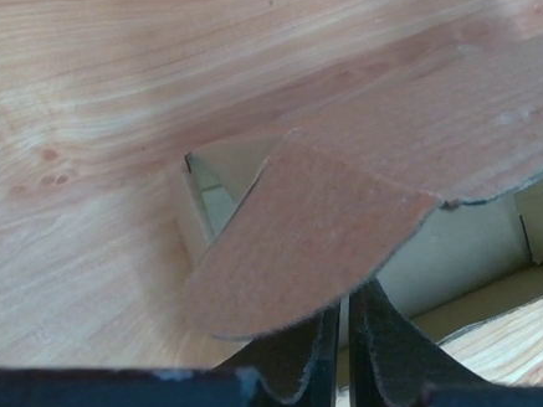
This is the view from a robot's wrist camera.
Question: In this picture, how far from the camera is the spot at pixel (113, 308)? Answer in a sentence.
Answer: Its depth is about 24.6cm.

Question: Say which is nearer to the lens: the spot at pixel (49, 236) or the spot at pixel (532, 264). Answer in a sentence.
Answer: That's the spot at pixel (49, 236).

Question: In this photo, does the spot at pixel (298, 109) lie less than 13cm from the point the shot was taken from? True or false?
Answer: False.

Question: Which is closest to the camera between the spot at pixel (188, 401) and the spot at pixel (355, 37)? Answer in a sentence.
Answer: The nearer one is the spot at pixel (188, 401).

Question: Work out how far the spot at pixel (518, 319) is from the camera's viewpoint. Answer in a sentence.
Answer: That's 29.2cm.

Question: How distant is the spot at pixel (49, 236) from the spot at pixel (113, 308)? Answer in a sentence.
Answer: It comes to 4.1cm.

